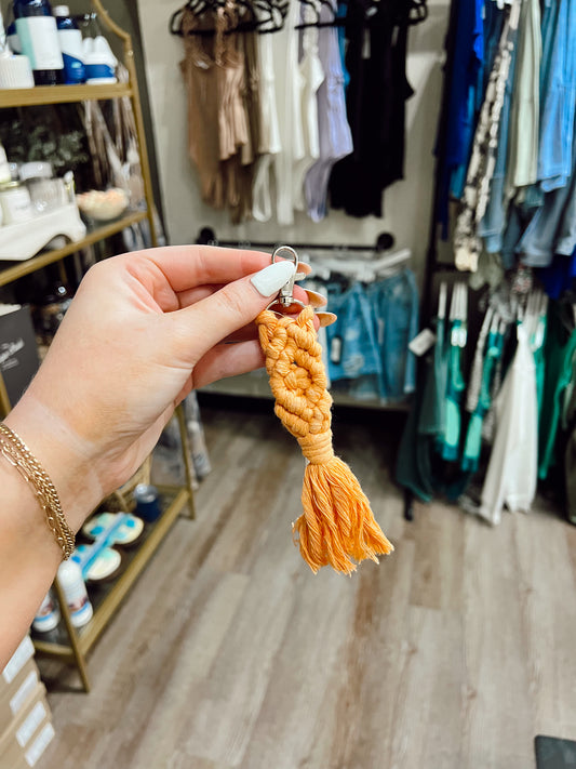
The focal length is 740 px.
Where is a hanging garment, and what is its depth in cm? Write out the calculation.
Location: (213, 103)
Edge pixels: (209, 14), (219, 207)
Apparent size = √((219 − 209)² + (207 − 14)²) = 193 px
True size ≈ 55.6 cm
Distance = focal length × true size ÷ apparent size = 740 × 55.6 ÷ 193 = 213.2 cm
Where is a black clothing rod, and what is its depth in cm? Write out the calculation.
Location: (213, 240)
Edge pixels: (196, 240), (392, 244)
Apparent size = √((392 − 196)² + (244 − 240)²) = 196 px
True size ≈ 65.3 cm
Distance = focal length × true size ÷ apparent size = 740 × 65.3 ÷ 196 = 246.5 cm
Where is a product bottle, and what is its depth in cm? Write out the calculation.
Location: (69, 45)
Edge pixels: (63, 5), (77, 82)
Apparent size = √((77 − 63)² + (82 − 5)²) = 78 px
True size ≈ 16.5 cm
Distance = focal length × true size ÷ apparent size = 740 × 16.5 ÷ 78 = 156.5 cm
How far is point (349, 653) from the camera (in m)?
1.776
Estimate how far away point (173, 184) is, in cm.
250.9
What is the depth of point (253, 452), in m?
2.558
